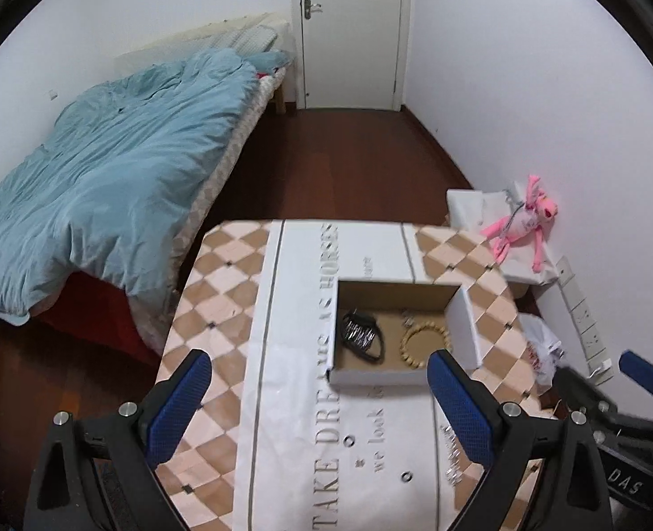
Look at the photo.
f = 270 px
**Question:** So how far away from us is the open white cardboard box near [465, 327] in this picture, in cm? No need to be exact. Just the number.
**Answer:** 32

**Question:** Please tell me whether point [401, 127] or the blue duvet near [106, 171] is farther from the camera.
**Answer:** point [401, 127]

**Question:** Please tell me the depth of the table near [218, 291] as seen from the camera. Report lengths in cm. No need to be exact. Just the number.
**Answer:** 41

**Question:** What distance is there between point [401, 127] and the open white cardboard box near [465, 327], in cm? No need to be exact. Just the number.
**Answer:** 202

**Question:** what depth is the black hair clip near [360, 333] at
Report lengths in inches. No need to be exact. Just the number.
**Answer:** 14

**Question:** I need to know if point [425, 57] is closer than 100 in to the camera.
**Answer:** Yes.

